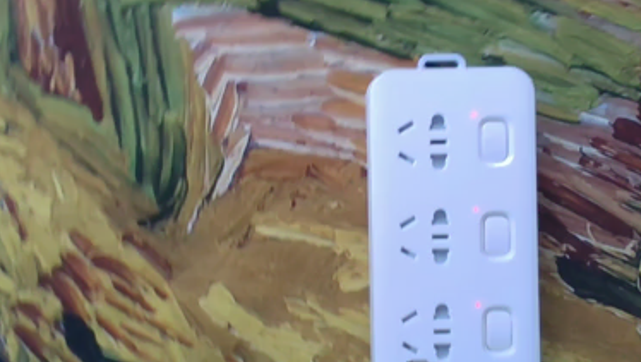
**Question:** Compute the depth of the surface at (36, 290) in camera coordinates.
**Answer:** 36.8 centimetres

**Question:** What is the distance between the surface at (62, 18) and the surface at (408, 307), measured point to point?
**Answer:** 20.6 centimetres

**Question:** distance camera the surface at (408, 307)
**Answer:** 34.0 centimetres

